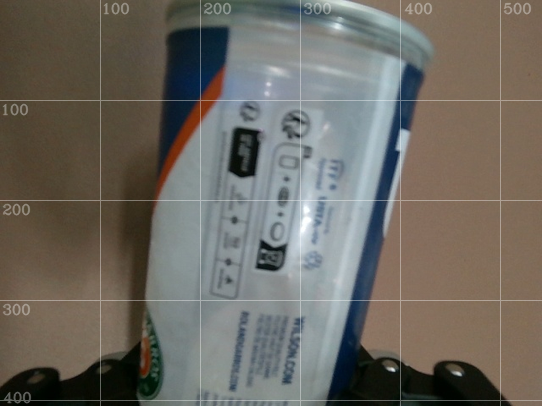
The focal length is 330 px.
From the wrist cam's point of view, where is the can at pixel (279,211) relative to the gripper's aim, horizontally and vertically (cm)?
Slide 1.2 centimetres to the right and 6.7 centimetres up.

